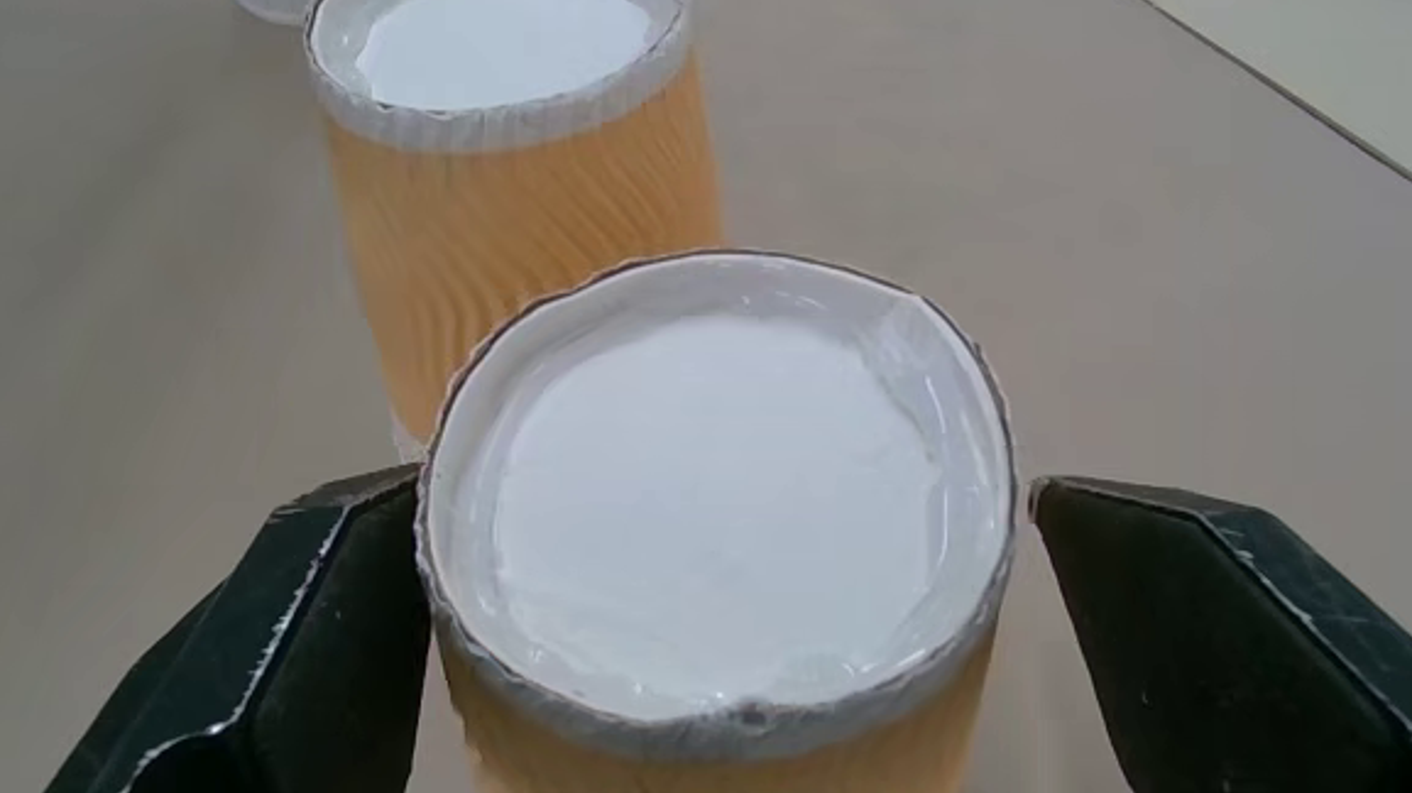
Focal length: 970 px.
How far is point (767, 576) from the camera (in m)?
0.08
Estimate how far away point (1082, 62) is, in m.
0.27
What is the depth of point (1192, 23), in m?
0.28
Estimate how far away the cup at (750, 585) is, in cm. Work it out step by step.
Physical size ~ 4.9 cm
Edges: (420, 519), (991, 634)
Size in the image = sqrt((991 - 420)**2 + (634 - 519)**2) = 582 px
Depth = focal length * physical size / size in the image = 970 * 4.9 / 582 = 8.2 cm
